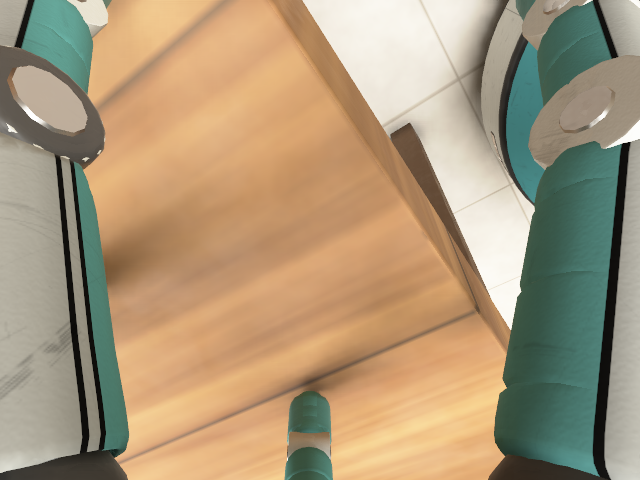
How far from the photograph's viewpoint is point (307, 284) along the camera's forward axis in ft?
0.55

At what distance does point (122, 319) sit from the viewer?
0.18 metres

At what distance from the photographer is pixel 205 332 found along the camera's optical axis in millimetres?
184

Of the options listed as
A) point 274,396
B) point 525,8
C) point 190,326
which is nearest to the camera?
point 525,8

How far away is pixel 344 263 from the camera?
0.16m

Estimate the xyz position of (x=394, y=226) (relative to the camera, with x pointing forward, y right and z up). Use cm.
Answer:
(15.2, 2.6, 0.5)

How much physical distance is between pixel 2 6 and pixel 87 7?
17mm

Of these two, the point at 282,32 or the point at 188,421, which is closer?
the point at 282,32

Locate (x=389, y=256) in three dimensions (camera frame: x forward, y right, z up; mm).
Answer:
(160, 25, -6)

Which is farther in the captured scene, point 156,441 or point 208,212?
point 156,441

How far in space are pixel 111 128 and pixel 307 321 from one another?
0.10 metres

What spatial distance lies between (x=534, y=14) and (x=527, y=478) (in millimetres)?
81

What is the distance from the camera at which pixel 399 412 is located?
0.22 m

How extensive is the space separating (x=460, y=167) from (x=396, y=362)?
911 mm

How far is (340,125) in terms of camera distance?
0.13m

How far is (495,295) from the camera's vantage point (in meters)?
1.28

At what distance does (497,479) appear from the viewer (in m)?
0.04

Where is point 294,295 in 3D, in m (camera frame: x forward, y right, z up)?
(0.171, -0.010, -0.022)

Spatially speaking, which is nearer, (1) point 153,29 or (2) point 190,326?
(1) point 153,29

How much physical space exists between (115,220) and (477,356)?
0.16m

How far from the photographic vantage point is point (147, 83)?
12.3 cm

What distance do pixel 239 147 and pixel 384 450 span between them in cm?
18.9

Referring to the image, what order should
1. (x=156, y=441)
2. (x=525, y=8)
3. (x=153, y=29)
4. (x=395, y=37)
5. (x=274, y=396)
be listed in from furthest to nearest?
(x=395, y=37) > (x=156, y=441) > (x=274, y=396) > (x=153, y=29) > (x=525, y=8)
